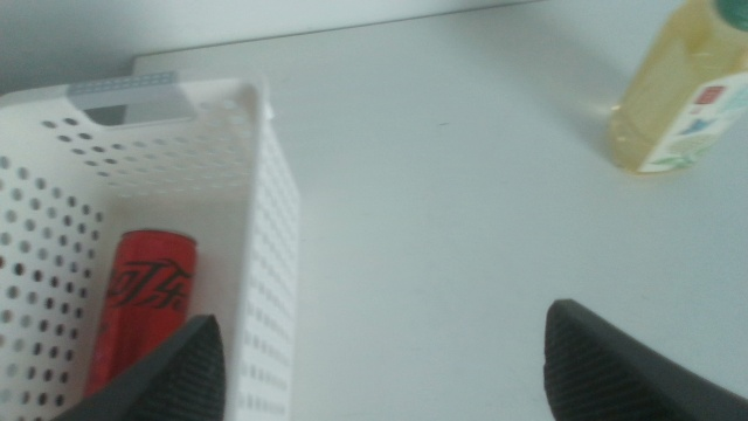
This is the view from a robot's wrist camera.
If a box is put right beside the red soda can at column 139, row 305 on its left-hand side in the picture, is it horizontally closer to the dustbin at column 268, row 234 than the red soda can at column 139, row 305 is?
(a) yes
(b) no
Answer:
(b)
A bar sliding in from the left side of the image would reach which one last, the dustbin at column 268, row 234 or the red soda can at column 139, row 305?
(a) the dustbin
(b) the red soda can
Answer:
(a)
